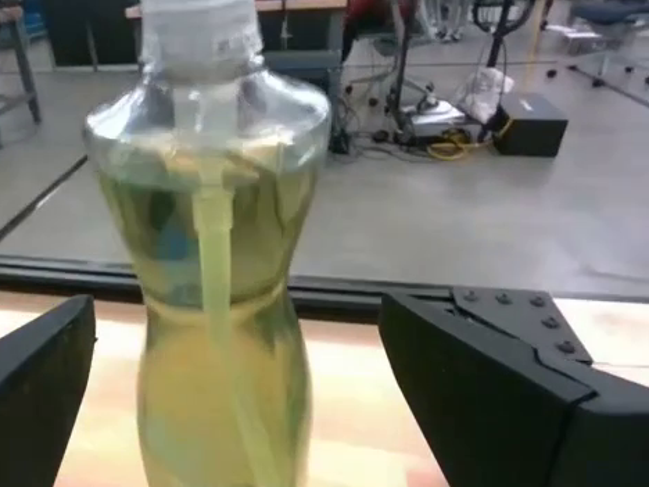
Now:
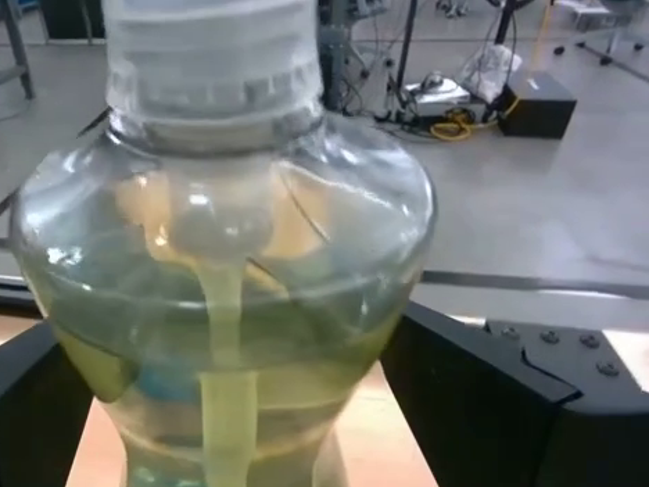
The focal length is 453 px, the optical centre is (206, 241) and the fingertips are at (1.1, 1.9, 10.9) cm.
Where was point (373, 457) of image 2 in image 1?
[350, 399]
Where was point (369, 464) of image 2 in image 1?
[346, 406]
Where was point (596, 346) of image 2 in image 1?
[543, 305]
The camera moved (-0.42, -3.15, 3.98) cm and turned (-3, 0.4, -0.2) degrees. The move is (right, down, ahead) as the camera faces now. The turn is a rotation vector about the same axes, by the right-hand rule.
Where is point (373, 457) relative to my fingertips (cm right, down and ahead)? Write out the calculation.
In image 1: (350, 399)
Lens distortion: small
With the camera's turn undone = (350, 399) rotated by (3, -0.4, 0.2) degrees = (344, 373)
Parallax in y = 373 − 457 = -84 px
Pixels from centre = 373 − 241 = 132 px
Depth = (focal length × move down − pixels from centre × move ahead) / parallax = (453 × (-3.15) − 132 × 3.98) / (-84) = (-1426.95 − 525.36) / (-84) = -1952.31 / (-84) = 23.2 cm
Right of the camera = (x − centre x) × depth / focal length = (373 − 206) × 23.2 / 453 = 8.6 cm
Down from the camera = (y − centre y) × depth / focal length = (457 − 241) × 23.2 / 453 = 11.1 cm
Offset = (right, down, depth) − fingertips = (8.6, 11.1, 23.2) − (1.1, 1.9, 10.9) = (7.5, 9.2, 12.3) cm
Between the fingers? no
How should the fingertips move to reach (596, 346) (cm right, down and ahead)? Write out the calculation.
In image 1: (543, 305)
Lens distortion: small
With the camera's turn undone = (543, 305) rotated by (3, -0.4, 0.2) degrees = (536, 282)
Parallax in y = 282 − 346 = -64 px
Pixels from centre = 282 − 241 = 41 px
Depth = (focal length × move down − pixels from centre × move ahead) / parallax = (453 × (-3.15) − 41 × 3.98) / (-64) = (-1426.95 − 163.18) / (-64) = -1590.13 / (-64) = 24.8 cm
Right of the camera ≈ 21.7 cm
Down from the camera ≈ 5.8 cm
Offset = (right, down, depth) − fingertips = (21.7, 5.8, 24.8) − (1.1, 1.9, 10.9) = (20.6, 3.9, 13.9) cm
Between the fingers? no
